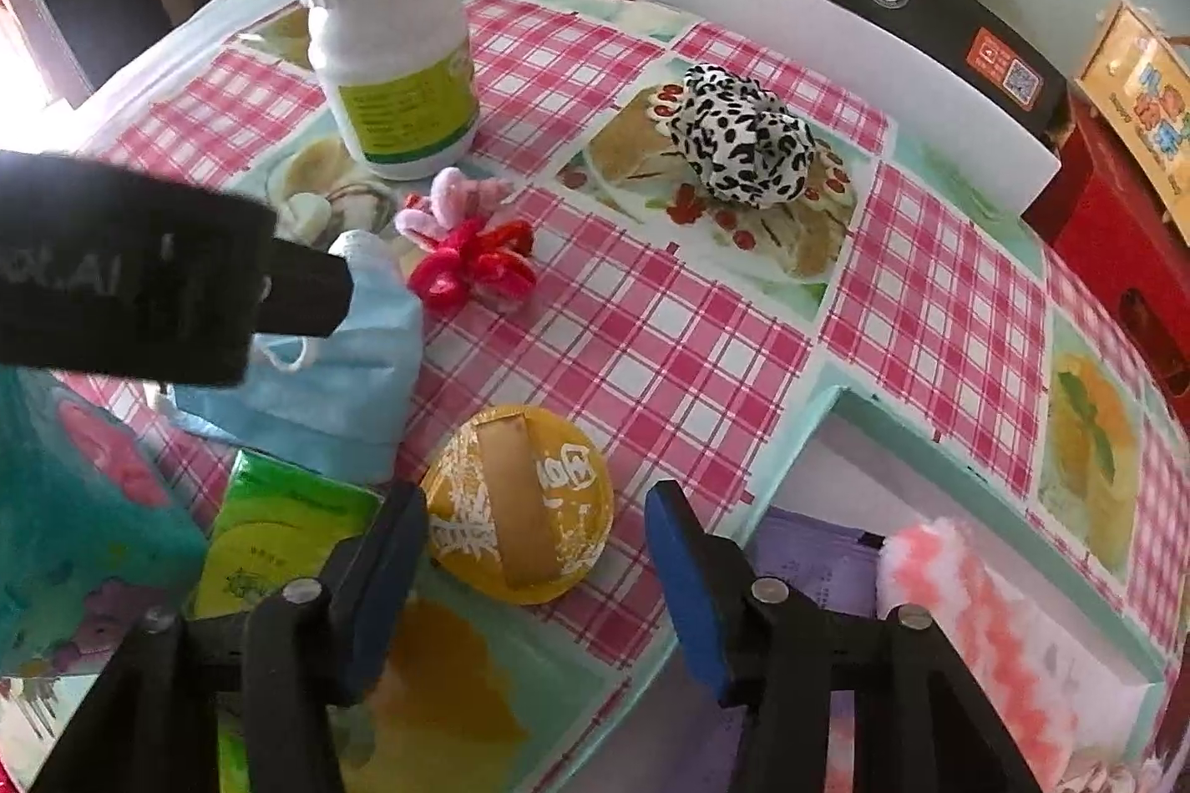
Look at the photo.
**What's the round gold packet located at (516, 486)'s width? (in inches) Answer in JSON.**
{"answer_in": 1.9}

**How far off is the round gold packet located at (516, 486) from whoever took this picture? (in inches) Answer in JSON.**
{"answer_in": 4.9}

